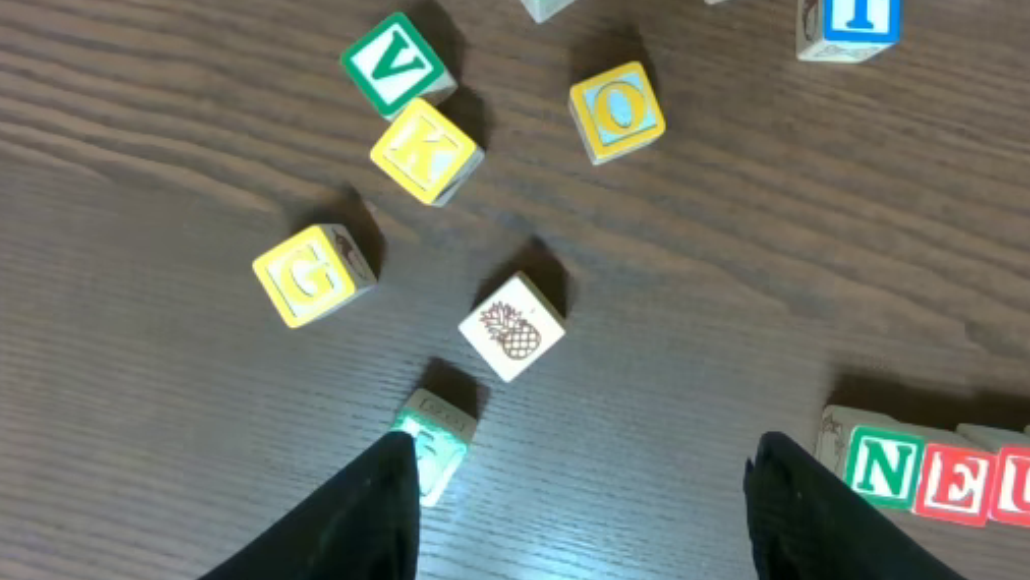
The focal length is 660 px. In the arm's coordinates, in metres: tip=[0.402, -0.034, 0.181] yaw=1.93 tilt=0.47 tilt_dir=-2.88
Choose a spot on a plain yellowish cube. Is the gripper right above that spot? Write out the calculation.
Plain yellowish cube: at (426, 153)
Spot straight below the gripper: (556, 331)
Offset right in the picture ≈ -0.050 m
Offset up in the picture ≈ 0.067 m
Picture right, in the arm's axes = (cos(yaw), sin(yaw)) = (cos(1.93), sin(1.93)) = (-0.352, 0.936)
Picture up, in the arm's axes = (-sin(yaw), cos(yaw)) = (-0.936, -0.352)
Move = offset right × picture right + offset up × picture up = -0.050 × (-0.352, 0.936) + 0.067 × (-0.936, -0.352) = (-0.045, -0.070) m
New position = tip + move = (0.402, -0.034) + (-0.045, -0.070) = (0.357, -0.104) m
Distance to move = √((-0.045)² + (-0.070)²) = 0.083 m
Lined up (within 0.02 m)? 0.083 ≥ 0.02, so no
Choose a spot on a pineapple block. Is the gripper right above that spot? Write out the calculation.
Pineapple block: at (513, 328)
Spot straight below the gripper: (556, 331)
Offset right in the picture ≈ -0.016 m
Offset up in the picture ≈ 0.001 m
Picture right, in the arm's axes = (cos(yaw), sin(yaw)) = (cos(1.93), sin(1.93)) = (-0.352, 0.936)
Picture up, in the arm's axes = (-sin(yaw), cos(yaw)) = (-0.936, -0.352)
Move = offset right × picture right + offset up × picture up = -0.016 × (-0.352, 0.936) + 0.001 × (-0.936, -0.352) = (0.005, -0.015) m
New position = tip + move = (0.402, -0.034) + (0.005, -0.015) = (0.407, -0.049) m
Distance to move = √(0.005² + (-0.015)²) = 0.016 m
Lined up (within 0.02 m)? 0.016 < 0.02, so yes
